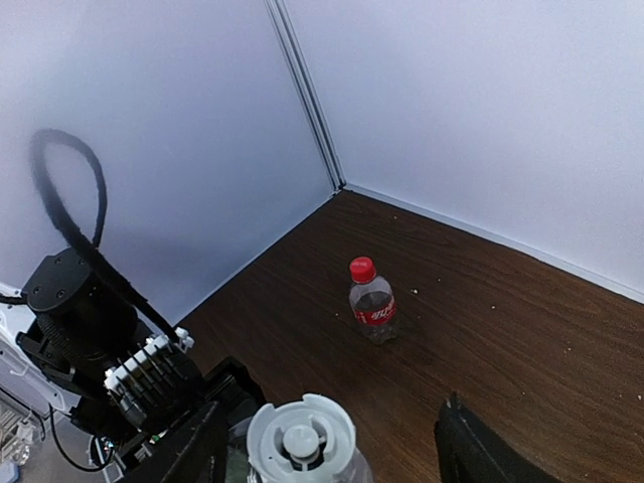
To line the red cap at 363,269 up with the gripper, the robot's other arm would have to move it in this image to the left.
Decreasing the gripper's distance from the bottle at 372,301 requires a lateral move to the right.
